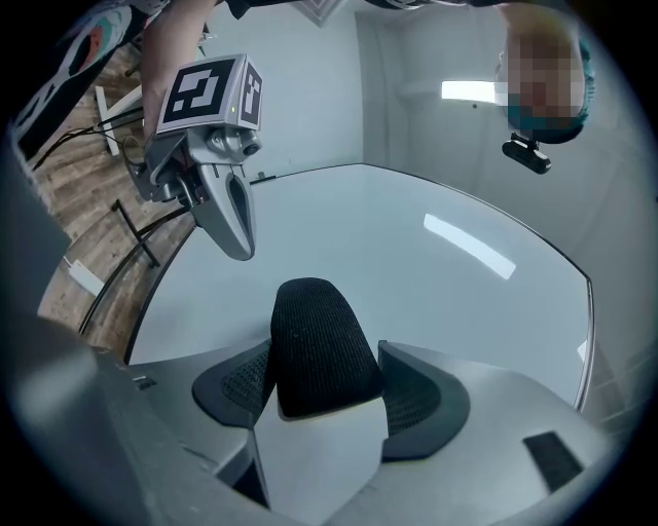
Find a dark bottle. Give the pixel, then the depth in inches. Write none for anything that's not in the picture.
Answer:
none
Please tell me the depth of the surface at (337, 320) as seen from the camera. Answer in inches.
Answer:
approx. 4 in
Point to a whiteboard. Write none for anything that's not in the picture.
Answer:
(431, 267)
